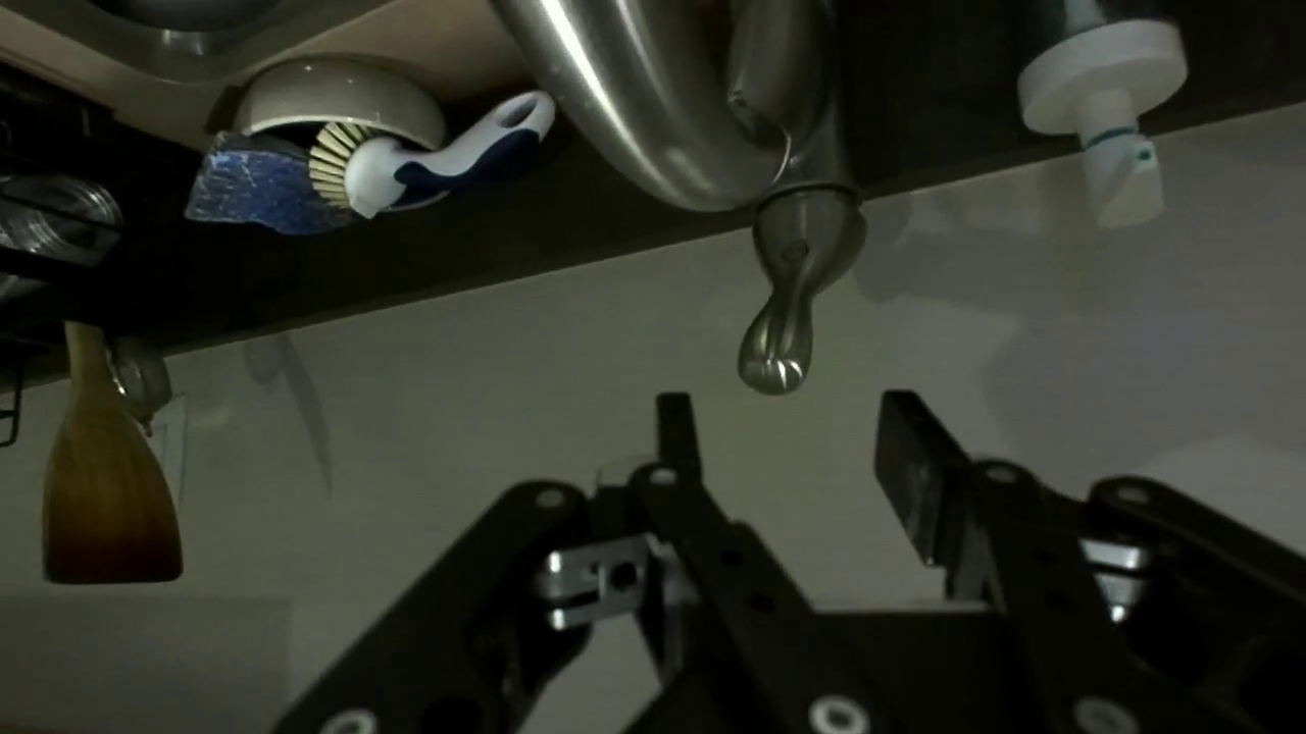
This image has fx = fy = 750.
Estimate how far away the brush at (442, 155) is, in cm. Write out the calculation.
True span ≈ 14.5 cm
Edges: (309, 176), (541, 140)
Apparent span = √((541 - 309)² + (176 - 140)²) = 235 px
Depth = focal length × true span / apparent span = 750 × 14.5 / 235 = 46.3 cm
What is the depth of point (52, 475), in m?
0.433
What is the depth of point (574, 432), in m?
0.495
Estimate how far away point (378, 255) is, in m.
0.572
